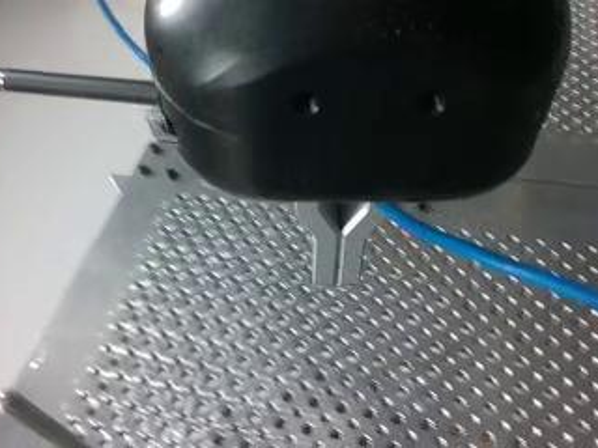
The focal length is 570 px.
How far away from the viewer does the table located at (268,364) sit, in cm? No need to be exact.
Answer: 43
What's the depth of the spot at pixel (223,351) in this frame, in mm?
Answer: 437
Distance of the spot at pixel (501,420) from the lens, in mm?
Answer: 387
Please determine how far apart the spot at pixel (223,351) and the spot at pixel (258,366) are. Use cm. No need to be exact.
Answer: 3
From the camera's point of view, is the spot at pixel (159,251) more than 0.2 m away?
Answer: Yes.
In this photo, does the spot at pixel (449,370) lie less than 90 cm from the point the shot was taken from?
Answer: Yes.
